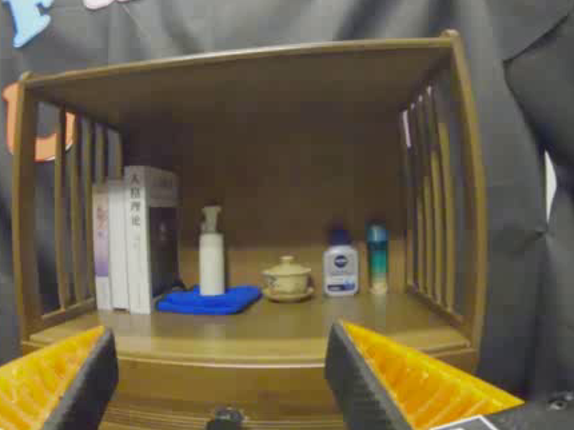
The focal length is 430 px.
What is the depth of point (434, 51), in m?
0.445
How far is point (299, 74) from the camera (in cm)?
53.1
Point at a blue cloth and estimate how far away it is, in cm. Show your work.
Location: (188, 303)
Edges: (160, 300), (256, 300)
Apparent size = 256 − 160 = 96 px
Physical size ≈ 15.4 cm
Distance = focal length × physical size / apparent size = 430 × 15.4 / 96 = 69.0 cm
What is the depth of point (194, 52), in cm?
127.5
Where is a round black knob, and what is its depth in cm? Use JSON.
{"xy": [223, 426], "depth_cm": 36.4}
